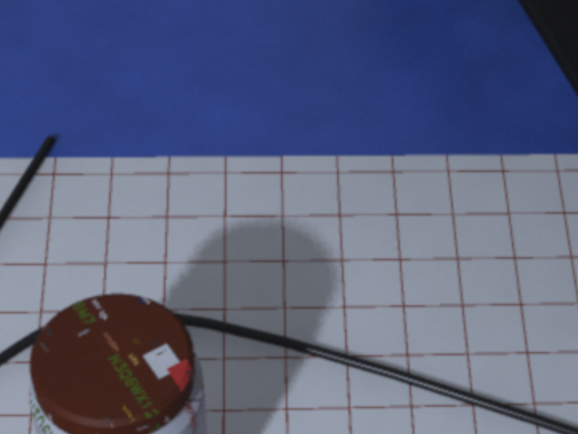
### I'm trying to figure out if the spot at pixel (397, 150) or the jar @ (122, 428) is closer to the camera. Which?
jar @ (122, 428)

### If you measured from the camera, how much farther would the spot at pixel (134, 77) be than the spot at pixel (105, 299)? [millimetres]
232

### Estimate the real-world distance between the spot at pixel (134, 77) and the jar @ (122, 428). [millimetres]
304

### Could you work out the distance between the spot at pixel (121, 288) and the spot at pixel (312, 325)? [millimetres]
92

